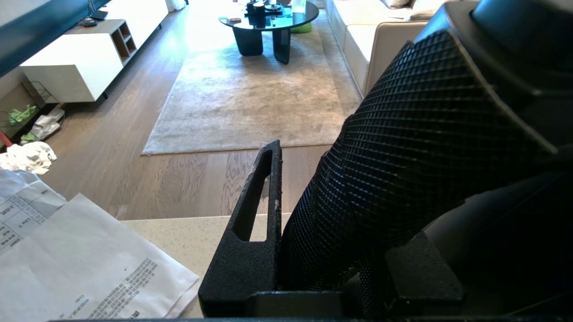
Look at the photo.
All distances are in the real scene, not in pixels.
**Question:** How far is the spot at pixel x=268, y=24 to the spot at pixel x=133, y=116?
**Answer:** 1.36 meters

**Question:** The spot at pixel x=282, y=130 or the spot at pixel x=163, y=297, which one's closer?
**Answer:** The spot at pixel x=163, y=297, I think.

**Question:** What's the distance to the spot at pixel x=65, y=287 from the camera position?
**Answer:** 0.43 meters or so.

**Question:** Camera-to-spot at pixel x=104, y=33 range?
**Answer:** The camera is 2.33 meters from the spot at pixel x=104, y=33.

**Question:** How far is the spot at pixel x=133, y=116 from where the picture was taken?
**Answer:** Around 2.25 meters.

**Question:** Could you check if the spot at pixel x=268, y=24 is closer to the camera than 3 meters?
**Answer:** Yep

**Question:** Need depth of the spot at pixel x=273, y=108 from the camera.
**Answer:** Around 2.27 meters.

